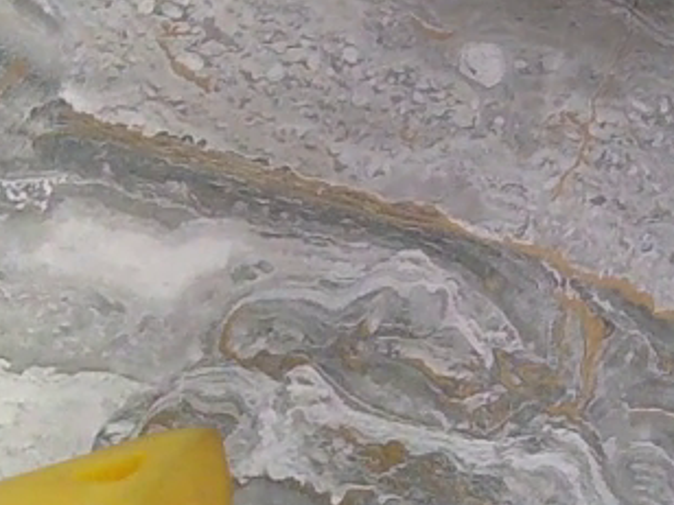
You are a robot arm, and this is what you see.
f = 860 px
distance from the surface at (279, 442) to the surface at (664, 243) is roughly 9.3 cm
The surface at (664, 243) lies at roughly 18.6 cm from the camera.
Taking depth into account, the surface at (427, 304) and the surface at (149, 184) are 6.0 cm apart.
